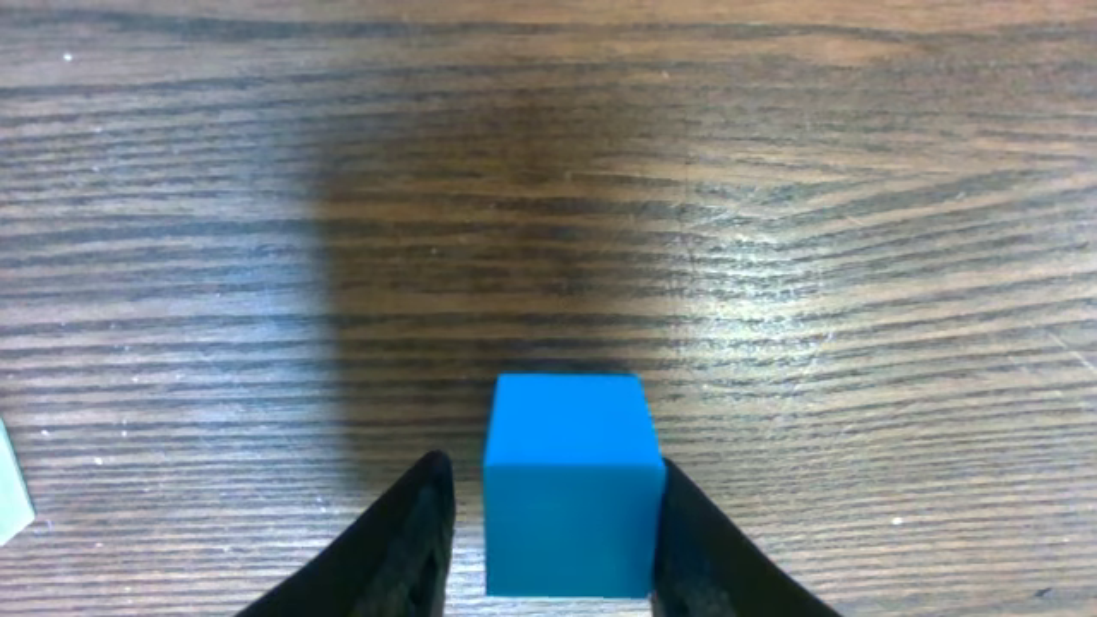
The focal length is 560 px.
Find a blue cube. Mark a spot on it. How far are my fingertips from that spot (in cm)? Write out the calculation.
Where the fingertips would meet: pixel (551, 480), depth ≈ 9.8 cm
Blue cube: pixel (573, 461), depth ≈ 7.9 cm
Ahead = object depth - fingertip depth = 7.9 - 9.8 = -1.9 cm
Right of the fingertips ≈ 0.3 cm
Down from the fingertips ≈ -0.8 cm
Straight-line distance = √(ahead² + right² + down²) = √((-1.9)² + 0.3² + (-0.8)²) = 2.1 cm
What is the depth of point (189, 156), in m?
0.088
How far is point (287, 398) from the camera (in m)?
0.103
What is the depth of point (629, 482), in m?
0.079
